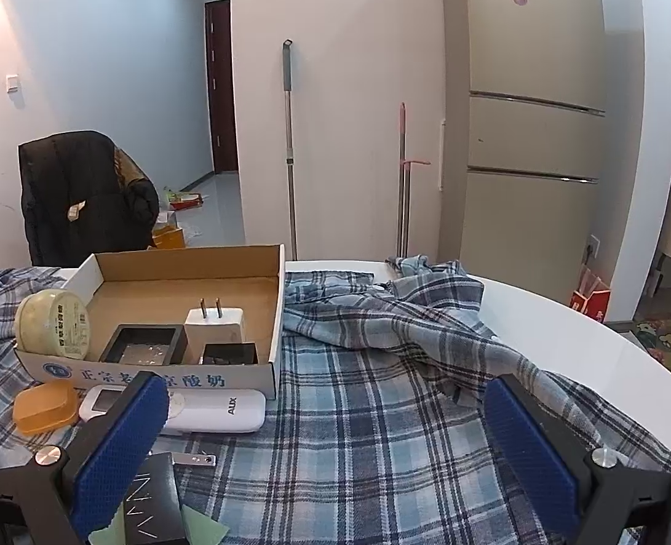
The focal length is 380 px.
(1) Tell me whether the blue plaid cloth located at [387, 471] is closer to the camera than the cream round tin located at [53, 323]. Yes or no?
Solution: yes
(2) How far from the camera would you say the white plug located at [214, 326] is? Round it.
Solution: roughly 0.27 m
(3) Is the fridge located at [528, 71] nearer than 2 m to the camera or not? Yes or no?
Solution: yes
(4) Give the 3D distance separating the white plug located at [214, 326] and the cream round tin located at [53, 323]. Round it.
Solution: roughly 0.14 m
